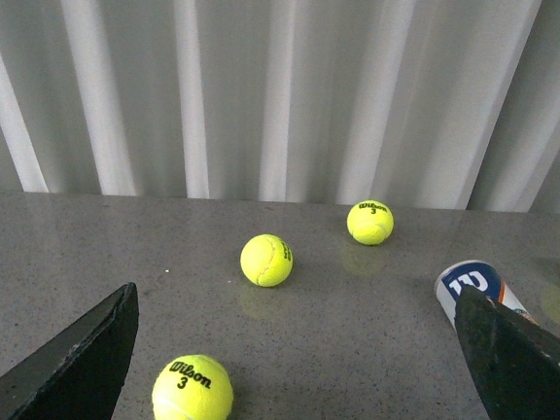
- Could you tell me the width of the tennis ball at (265,259) in centimetres? Roughly is fine.
= 7
- i need the depth for the tennis ball at (265,259)
In centimetres, please. Roughly is fine.
= 48
